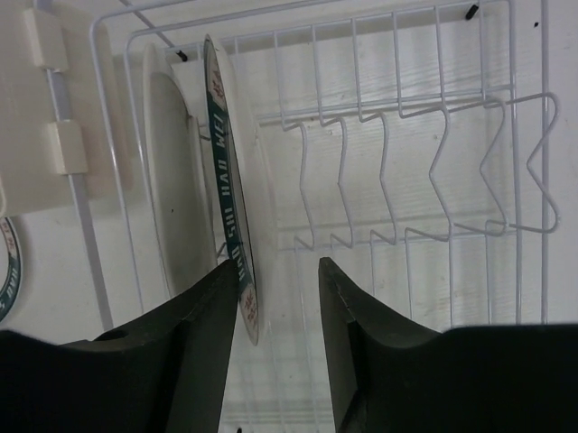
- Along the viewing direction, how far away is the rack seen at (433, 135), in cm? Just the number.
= 28.5
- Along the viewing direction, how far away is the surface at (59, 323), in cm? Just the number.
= 35.6
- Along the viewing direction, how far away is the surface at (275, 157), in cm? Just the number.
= 30.2
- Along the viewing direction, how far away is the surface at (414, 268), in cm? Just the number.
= 30.6
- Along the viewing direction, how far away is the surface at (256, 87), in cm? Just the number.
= 29.3
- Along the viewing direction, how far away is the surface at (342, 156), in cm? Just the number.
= 29.4
